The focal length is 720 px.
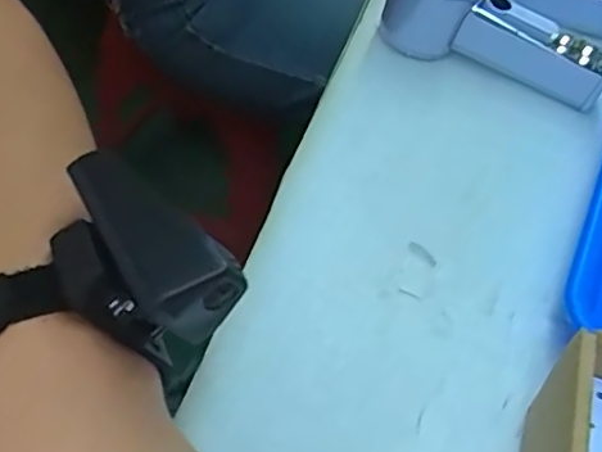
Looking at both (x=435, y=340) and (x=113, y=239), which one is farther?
(x=435, y=340)

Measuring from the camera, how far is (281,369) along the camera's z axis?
1.073ft

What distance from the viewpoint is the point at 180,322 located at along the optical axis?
0.721ft

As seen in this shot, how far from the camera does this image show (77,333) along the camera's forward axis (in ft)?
0.735

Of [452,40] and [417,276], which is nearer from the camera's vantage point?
[417,276]

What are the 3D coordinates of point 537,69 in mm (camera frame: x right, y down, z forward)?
(154, -102, 462)

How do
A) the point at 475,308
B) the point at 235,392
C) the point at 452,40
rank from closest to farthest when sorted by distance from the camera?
1. the point at 235,392
2. the point at 475,308
3. the point at 452,40

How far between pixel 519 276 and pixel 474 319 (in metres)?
0.039

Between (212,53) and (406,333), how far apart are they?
563mm

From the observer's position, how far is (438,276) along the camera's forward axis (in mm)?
370

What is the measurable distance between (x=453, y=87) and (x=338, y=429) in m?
0.261

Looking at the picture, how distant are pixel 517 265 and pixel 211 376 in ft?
0.559

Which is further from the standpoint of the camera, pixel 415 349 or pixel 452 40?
pixel 452 40

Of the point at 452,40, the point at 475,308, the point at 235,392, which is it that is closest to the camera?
the point at 235,392

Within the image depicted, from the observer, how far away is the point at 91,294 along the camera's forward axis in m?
0.216

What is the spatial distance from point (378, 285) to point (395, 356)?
39mm

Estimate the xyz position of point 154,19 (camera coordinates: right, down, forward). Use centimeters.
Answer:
(-17.2, -24.2, 84.8)

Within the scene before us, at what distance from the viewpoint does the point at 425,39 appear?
47.1 cm

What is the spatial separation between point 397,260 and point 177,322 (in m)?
0.177

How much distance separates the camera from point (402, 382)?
328 mm

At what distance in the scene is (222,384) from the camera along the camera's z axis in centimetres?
32.3

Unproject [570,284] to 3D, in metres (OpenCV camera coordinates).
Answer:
(0.125, 0.027, 0.329)

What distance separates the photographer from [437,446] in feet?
1.031
